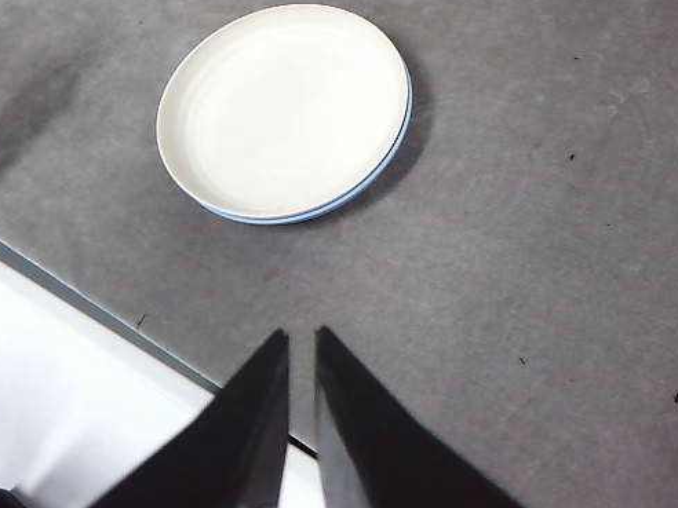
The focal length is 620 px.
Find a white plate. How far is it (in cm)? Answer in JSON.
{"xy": [283, 116], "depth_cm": 50.8}
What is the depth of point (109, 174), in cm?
54.6
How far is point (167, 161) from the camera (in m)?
0.492
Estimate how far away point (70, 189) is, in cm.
54.9
